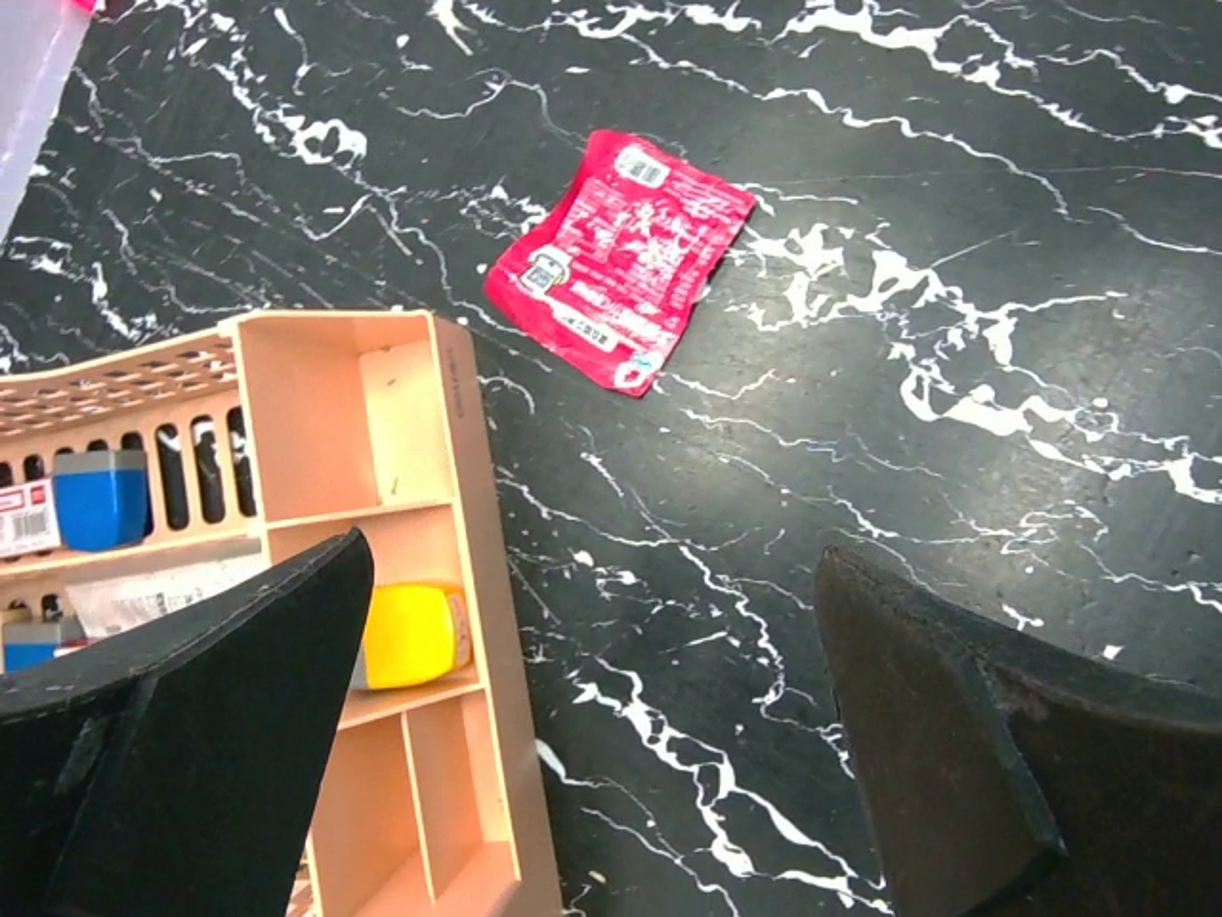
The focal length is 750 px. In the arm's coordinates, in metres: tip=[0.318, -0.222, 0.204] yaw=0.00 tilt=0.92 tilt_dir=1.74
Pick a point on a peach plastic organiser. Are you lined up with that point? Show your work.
Peach plastic organiser: at (363, 411)
Spot straight below the gripper: (687, 519)
Offset right in the image ≈ -0.159 m
Offset up in the image ≈ 0.051 m
Image right, in the arm's axes = (cos(yaw), sin(yaw)) = (cos(0.00), sin(0.00)) = (1.000, 0.000)
Image up, in the arm's axes = (-sin(yaw), cos(yaw)) = (0.000, 1.000)
Move = offset right × image right + offset up × image up = -0.159 × (1.000, 0.000) + 0.051 × (0.000, 1.000) = (-0.159, 0.051) m
New position = tip + move = (0.318, -0.222) + (-0.159, 0.051) = (0.159, -0.171) m
Distance to move = √((-0.159)² + 0.051²) = 0.167 m
Lined up (within 0.02 m)? 0.167 ≥ 0.02, so no
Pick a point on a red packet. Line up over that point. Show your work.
Red packet: at (604, 277)
Spot straight below the gripper: (687, 519)
Offset right in the image ≈ -0.037 m
Offset up in the image ≈ 0.108 m
Image right, in the arm's axes = (cos(yaw), sin(yaw)) = (cos(0.00), sin(0.00)) = (1.000, 0.000)
Image up, in the arm's axes = (-sin(yaw), cos(yaw)) = (0.000, 1.000)
Move = offset right × image right + offset up × image up = -0.037 × (1.000, 0.000) + 0.108 × (0.000, 1.000) = (-0.037, 0.108) m
New position = tip + move = (0.318, -0.222) + (-0.037, 0.108) = (0.281, -0.114) m
Distance to move = √((-0.037)² + 0.108²) = 0.114 m
Lined up before moving (within 0.02 m)? 0.114 ≥ 0.02, so no
